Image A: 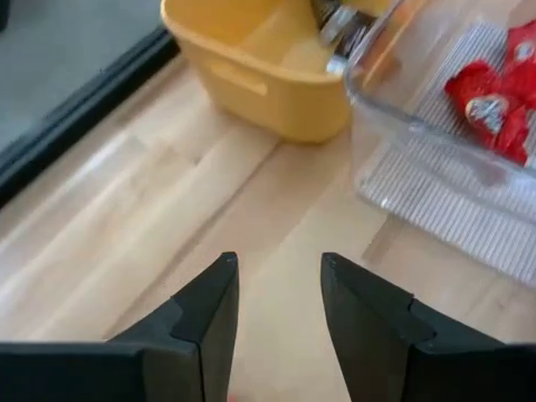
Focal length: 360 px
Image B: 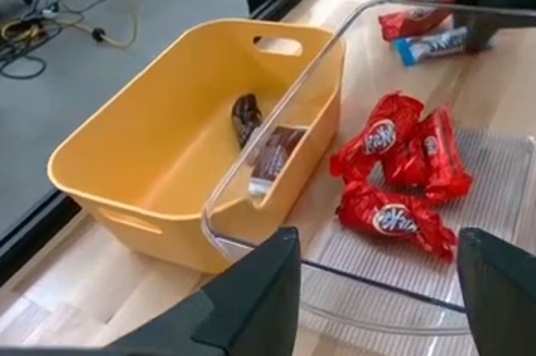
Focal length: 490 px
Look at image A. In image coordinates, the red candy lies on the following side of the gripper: right.
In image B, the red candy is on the right.
